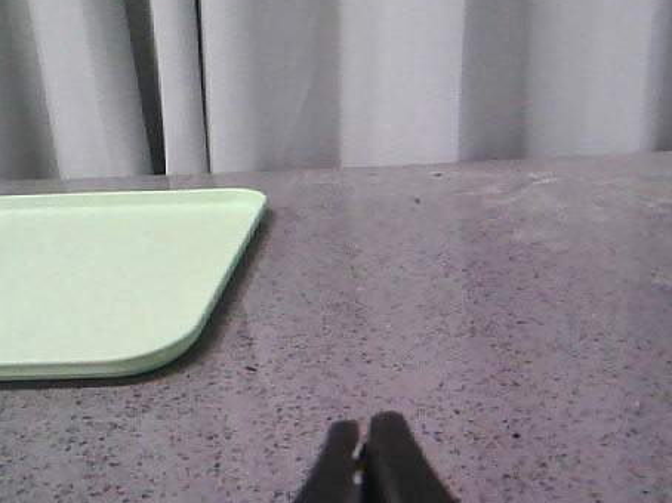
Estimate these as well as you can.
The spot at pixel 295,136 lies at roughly 681 millimetres from the camera.
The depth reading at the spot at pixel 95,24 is 643 millimetres.
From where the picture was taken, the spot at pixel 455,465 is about 258 millimetres away.
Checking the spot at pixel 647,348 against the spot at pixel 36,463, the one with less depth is the spot at pixel 36,463.
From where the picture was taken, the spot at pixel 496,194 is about 555 millimetres away.
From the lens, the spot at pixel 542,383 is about 303 millimetres away.
